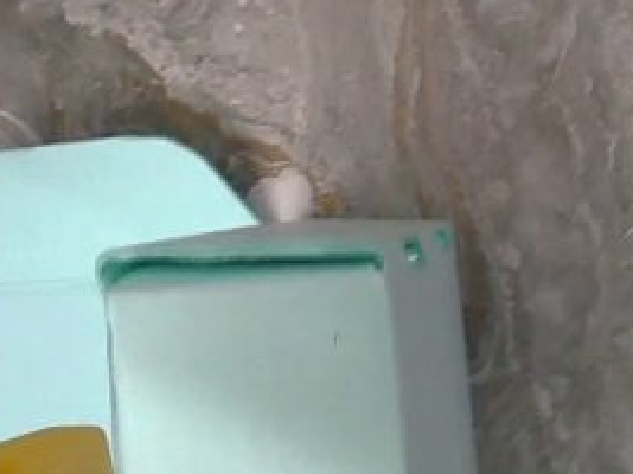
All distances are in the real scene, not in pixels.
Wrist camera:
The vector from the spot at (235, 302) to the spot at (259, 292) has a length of 0.4 centimeters.
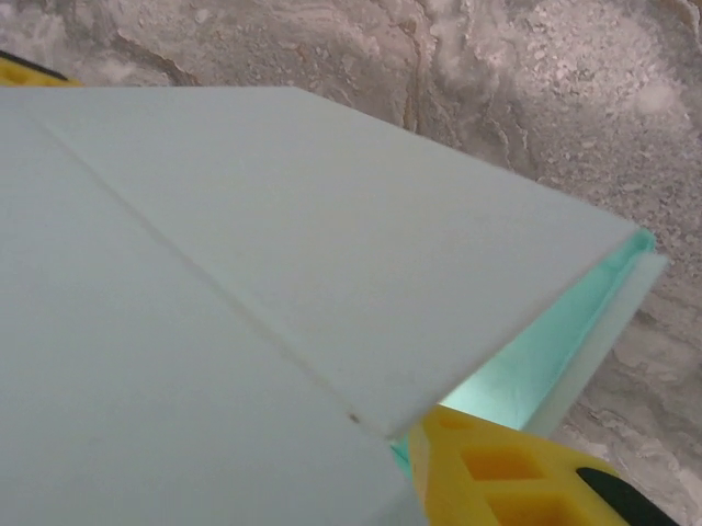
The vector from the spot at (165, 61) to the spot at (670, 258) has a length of 30.5 centimeters.
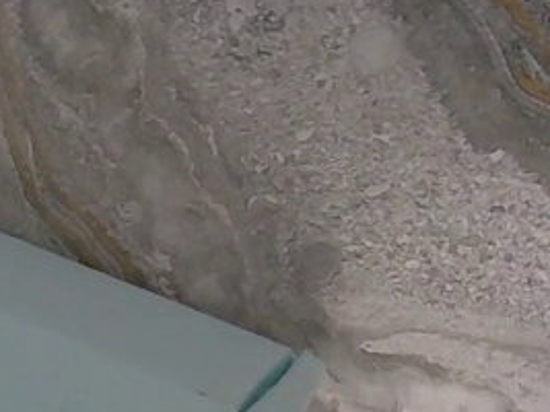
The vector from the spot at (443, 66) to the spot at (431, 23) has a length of 1.1 centimeters.
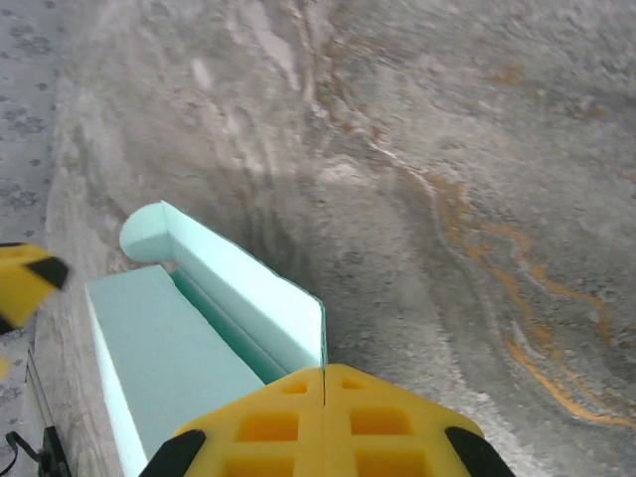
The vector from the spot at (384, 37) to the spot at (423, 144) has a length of 4.7 centimeters.
